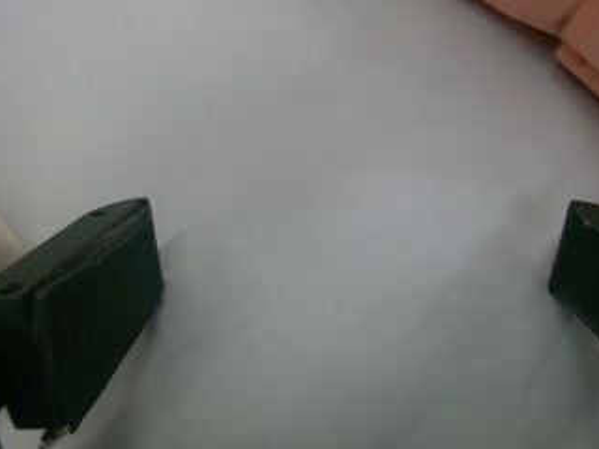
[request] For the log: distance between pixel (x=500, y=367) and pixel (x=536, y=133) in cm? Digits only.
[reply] 6.9
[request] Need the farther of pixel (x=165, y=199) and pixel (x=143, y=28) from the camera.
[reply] pixel (x=143, y=28)
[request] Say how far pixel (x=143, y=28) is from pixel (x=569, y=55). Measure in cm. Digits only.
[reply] 13.3
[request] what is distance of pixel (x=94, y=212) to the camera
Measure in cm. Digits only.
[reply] 8.2
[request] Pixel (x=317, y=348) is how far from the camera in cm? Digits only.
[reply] 9.3
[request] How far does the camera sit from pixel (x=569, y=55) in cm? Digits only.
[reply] 11.6
